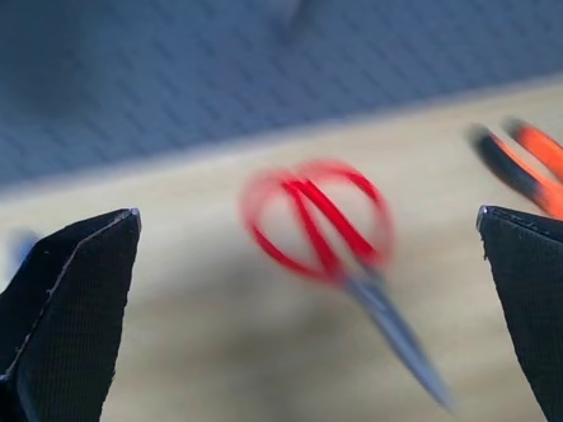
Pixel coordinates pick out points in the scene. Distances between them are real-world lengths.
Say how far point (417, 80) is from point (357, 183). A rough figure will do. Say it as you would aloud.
Four inches
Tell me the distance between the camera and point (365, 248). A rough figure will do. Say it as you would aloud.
Twelve inches
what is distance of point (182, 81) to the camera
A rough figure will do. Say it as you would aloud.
Twelve inches
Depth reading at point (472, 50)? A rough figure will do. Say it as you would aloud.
Fifteen inches
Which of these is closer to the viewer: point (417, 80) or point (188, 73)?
Point (188, 73)
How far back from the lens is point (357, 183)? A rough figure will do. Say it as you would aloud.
Fourteen inches
